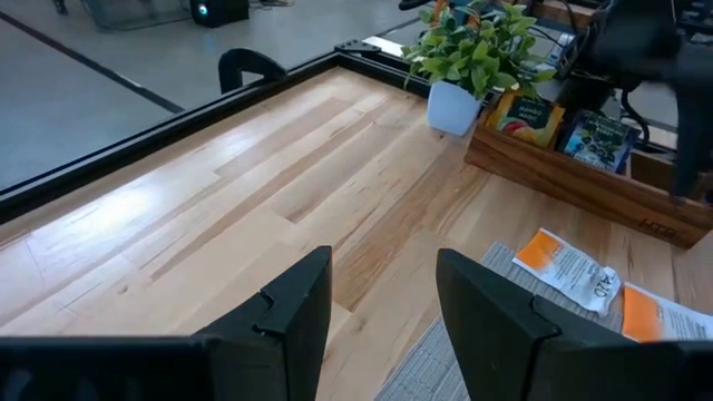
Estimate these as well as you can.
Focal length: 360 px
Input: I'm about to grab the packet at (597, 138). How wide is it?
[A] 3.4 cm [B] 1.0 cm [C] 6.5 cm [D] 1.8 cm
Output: C
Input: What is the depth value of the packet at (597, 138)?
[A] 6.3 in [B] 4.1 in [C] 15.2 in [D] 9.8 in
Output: C
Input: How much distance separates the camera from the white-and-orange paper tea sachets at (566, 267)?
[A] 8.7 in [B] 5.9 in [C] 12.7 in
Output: C
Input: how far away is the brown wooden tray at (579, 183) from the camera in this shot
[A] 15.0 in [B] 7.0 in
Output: A
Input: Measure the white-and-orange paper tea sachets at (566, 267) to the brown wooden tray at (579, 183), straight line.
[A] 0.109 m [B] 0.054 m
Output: A
